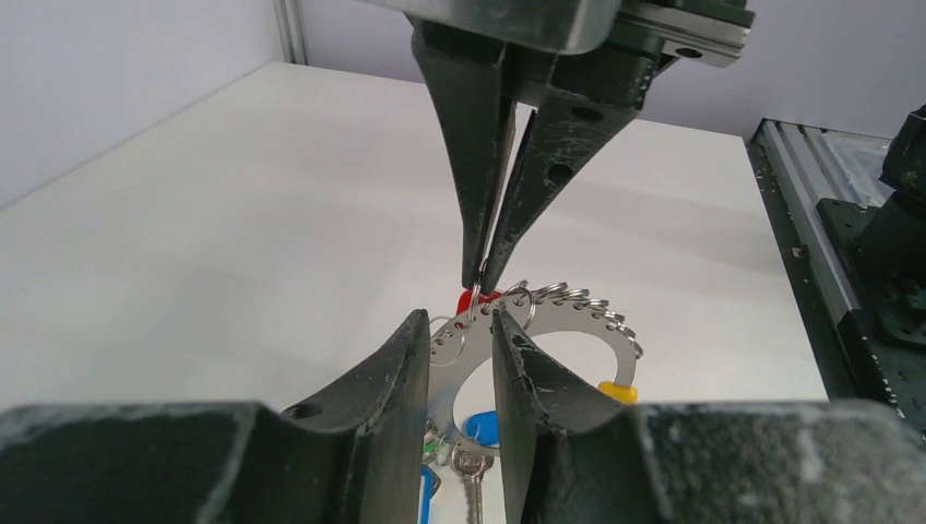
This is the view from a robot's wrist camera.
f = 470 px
Q1. Need depth of the red tag at pixel (467,294) from the camera. Report lengths in meters. Just the number.
A1. 0.21

